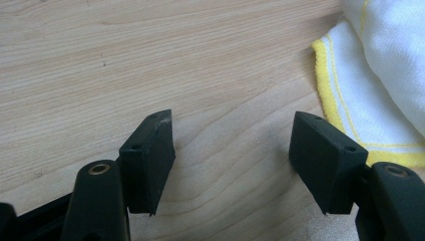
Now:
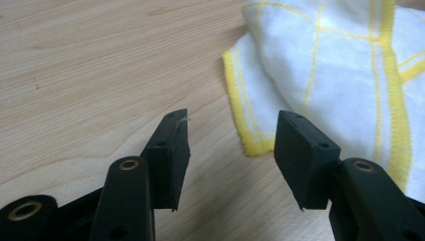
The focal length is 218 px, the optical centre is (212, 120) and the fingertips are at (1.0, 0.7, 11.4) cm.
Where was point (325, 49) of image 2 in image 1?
out of view
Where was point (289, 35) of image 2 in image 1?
[414, 24]
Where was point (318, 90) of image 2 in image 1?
out of view
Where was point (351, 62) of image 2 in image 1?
out of view
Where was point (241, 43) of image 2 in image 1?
[335, 33]
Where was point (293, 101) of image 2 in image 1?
[412, 107]
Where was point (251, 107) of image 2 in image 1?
[347, 110]
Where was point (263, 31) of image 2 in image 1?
[376, 18]
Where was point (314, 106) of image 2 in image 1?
out of view
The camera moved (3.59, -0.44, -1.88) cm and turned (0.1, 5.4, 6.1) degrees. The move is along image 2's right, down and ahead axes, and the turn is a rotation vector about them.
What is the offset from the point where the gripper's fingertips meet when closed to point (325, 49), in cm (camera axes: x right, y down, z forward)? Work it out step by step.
Match in image 1: out of view, so can't triangulate
Estimated depth ≈ 13.4 cm
Right of the camera = (x - centre x) · depth / focal length = (325 - 212) · 13.4 / 218 = 6.9 cm
Down from the camera = (y - centre y) · depth / focal length = (49 - 120) · 13.4 / 218 = -4.4 cm
From the fingertips = (right, down, depth) - fingertips = (6.9, -4.4, 13.4) - (1.0, 0.7, 11.4) = (5.9, -5.1, 2.0) cm
Between the fingers? no
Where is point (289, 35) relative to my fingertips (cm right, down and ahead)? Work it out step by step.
Match in image 1: (414, 24)
Lens distortion: small
Corrected for the turn = (414, 24) rotated by (-0.1, -5.4, -6.1) degrees = (369, 13)
Disparity in x = 369 - 289 = 80 px
Pixels from centre = 369 - 212 = 157 px
Depth = (focal length · move right - pixels from centre · move ahead) / disparity = (218 · 3.59 - 157 · (-1.88)) / 80 = (782.62 - (-295.16)) / 80 = 1077.78 / 80 = 13.5 cm
Right of the camera = (x - centre x) · depth / focal length = (289 - 212) · 13.5 / 218 = 4.8 cm
Down from the camera = (y - centre y) · depth / focal length = (35 - 120) · 13.5 / 218 = -5.3 cm
From the fingertips = (right, down, depth) - fingertips = (4.8, -5.3, 13.5) - (1.0, 0.7, 11.4) = (3.8, -6.0, 2.1) cm
Between the fingers? no
